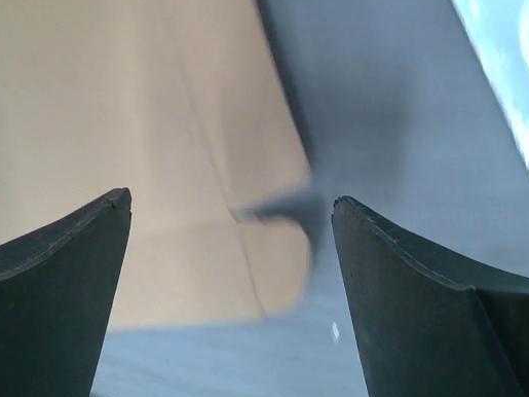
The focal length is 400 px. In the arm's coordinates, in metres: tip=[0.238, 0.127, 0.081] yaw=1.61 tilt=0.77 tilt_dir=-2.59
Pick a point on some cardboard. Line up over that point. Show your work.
Cardboard: at (88, 56)
Going straight down, the gripper lands at: (290, 160)
Offset right in the picture ≈ -0.133 m
Offset up in the picture ≈ 0.053 m
Picture right, in the arm's axes = (cos(yaw), sin(yaw)) = (cos(1.61), sin(1.61)) = (-0.039, 0.999)
Picture up, in the arm's axes = (-sin(yaw), cos(yaw)) = (-0.999, -0.039)
Move = offset right · picture right + offset up · picture up = -0.133 · (-0.039, 0.999) + 0.053 · (-0.999, -0.039) = (-0.048, -0.135) m
New position = tip + move = (0.238, 0.127) + (-0.048, -0.135) = (0.190, -0.008) m
Length of the move = √((-0.048)² + (-0.135)²) = 0.143 m
Lined up before moving (within 0.02 m)? 0.143 ≥ 0.02, so no
